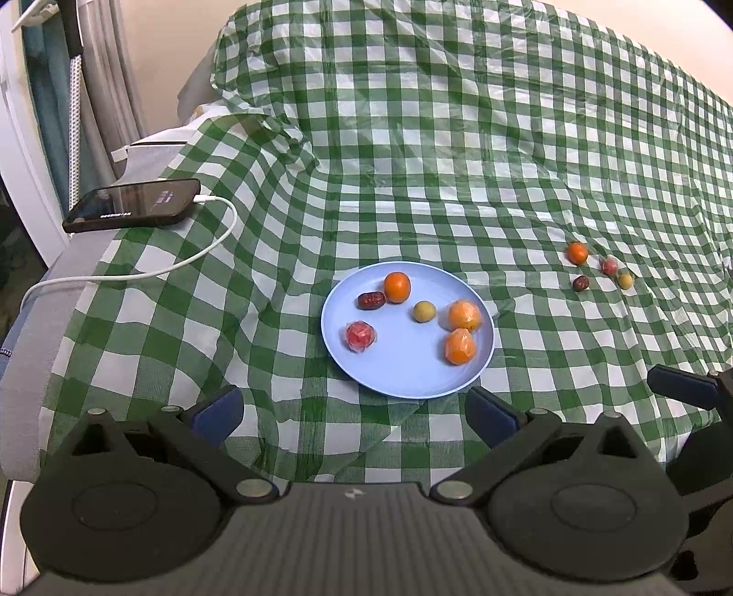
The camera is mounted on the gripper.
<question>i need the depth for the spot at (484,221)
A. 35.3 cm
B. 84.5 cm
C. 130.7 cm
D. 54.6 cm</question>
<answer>D</answer>
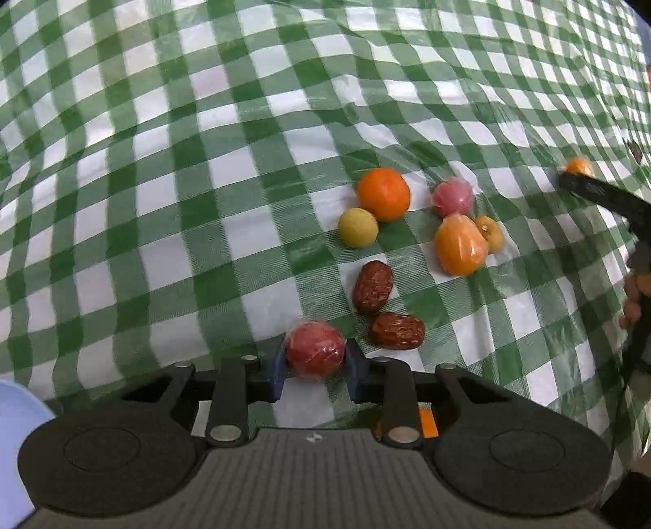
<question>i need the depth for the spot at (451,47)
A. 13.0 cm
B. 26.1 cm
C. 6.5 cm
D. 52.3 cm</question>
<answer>B</answer>
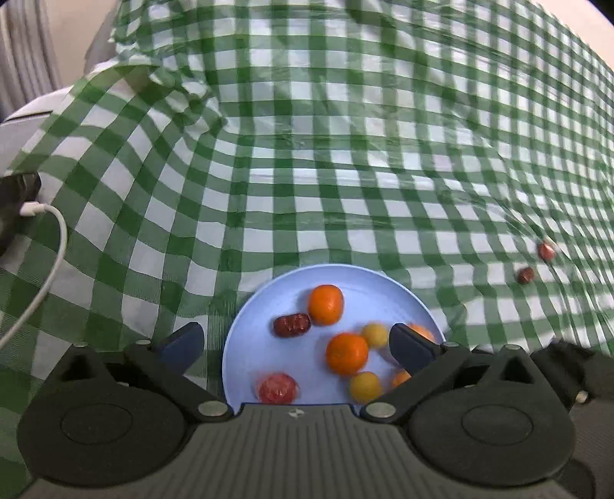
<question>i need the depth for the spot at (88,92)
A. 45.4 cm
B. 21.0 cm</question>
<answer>B</answer>
